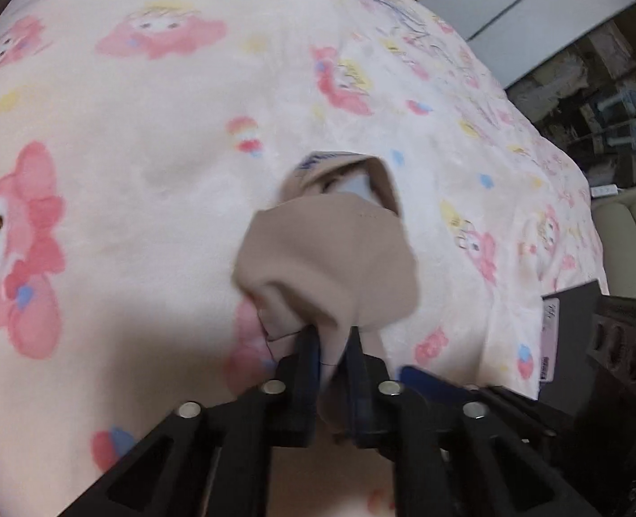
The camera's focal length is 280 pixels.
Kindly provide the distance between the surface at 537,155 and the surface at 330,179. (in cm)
89.3
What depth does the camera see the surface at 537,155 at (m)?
0.621
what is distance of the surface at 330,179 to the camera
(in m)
0.129
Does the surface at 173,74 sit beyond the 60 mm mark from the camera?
yes
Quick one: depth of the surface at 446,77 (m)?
0.405
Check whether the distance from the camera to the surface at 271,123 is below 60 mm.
no
